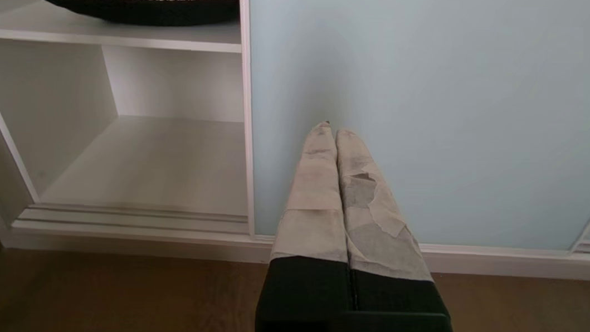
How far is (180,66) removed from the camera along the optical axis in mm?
1216

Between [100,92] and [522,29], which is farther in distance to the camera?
[100,92]

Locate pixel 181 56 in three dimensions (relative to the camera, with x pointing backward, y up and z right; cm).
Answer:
(-117.5, 36.0, -37.4)

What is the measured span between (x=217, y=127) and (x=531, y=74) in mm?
978

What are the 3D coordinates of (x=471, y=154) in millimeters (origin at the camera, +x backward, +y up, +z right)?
(-731, 25, 363)

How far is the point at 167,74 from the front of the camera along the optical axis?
4.065 feet

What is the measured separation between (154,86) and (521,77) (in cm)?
111.4

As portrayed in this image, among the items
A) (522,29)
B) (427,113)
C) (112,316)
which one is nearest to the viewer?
(522,29)

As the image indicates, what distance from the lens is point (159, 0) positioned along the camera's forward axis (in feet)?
2.275

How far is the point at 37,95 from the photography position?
937mm

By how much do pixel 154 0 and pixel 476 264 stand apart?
94.2 cm

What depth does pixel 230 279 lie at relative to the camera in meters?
0.892

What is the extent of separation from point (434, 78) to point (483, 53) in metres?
0.088

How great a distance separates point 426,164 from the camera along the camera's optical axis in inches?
29.67

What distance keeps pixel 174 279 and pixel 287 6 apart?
679mm

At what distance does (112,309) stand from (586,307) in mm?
1118

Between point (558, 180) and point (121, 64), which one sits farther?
point (121, 64)

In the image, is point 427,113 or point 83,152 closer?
point 427,113

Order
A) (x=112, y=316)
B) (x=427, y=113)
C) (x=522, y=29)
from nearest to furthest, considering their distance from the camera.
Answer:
(x=522, y=29) → (x=427, y=113) → (x=112, y=316)

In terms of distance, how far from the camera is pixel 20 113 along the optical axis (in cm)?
88.7

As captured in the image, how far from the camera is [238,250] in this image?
2.981ft

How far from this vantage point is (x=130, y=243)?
911mm

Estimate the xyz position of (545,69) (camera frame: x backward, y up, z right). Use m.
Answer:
(-0.619, 0.170, 0.444)
